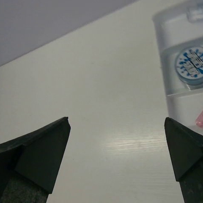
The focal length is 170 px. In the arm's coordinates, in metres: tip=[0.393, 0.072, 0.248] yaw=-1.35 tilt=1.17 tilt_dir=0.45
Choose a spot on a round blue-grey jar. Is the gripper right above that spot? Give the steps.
Round blue-grey jar: pixel (193, 66)
Spot straight below the gripper: (174, 133)
Offset right in the picture ~ 0.056 m
Offset up in the picture ~ 0.105 m
Picture right, in the arm's axes = (cos(yaw), sin(yaw)) = (cos(-1.35), sin(-1.35)) = (0.219, -0.976)
Picture up, in the arm's axes = (-sin(yaw), cos(yaw)) = (0.976, 0.219)
Move = offset right * picture right + offset up * picture up = 0.056 * (0.219, -0.976) + 0.105 * (0.976, 0.219) = (0.115, -0.032) m
Target = tip + move = (0.393, 0.072) + (0.115, -0.032) = (0.508, 0.040) m
Length of the move = sqrt(0.115**2 + (-0.032)**2) = 0.119 m
Lined up (within 0.02 m)? 0.119 >= 0.02, so no
